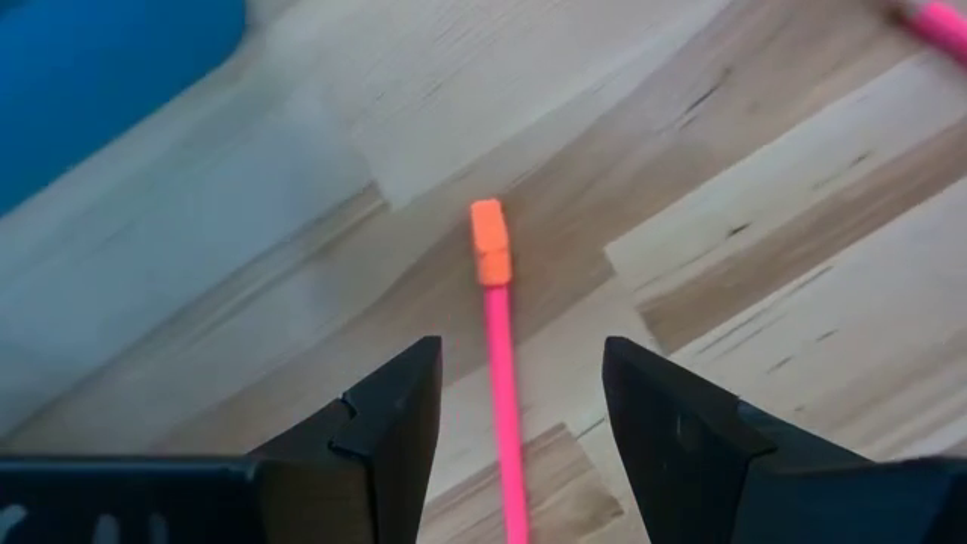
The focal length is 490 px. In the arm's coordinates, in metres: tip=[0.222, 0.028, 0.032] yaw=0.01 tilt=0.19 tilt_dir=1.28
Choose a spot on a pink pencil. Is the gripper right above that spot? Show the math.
Pink pencil: pixel (499, 378)
Going straight down, the gripper lands at: (512, 316)
Offset right in the image ≈ -0.004 m
Offset up in the image ≈ -0.020 m
Image right, in the arm's axes = (cos(yaw), sin(yaw)) = (cos(0.01), sin(0.01)) = (1.000, 0.010)
Image up, in the arm's axes = (-sin(yaw), cos(yaw)) = (-0.010, 1.000)
Move = offset right × image right + offset up × image up = -0.004 × (1.000, 0.010) + (-0.020) × (-0.010, 1.000) = (-0.004, -0.020) m
Goal = tip + move = (0.222, 0.028) + (-0.004, -0.020) = (0.218, 0.008) m
Length of the move = √((-0.004)² + (-0.020)²) = 0.02040 m
Lined up (within 0.02 m)? 0.02040 ≥ 0.02, so no
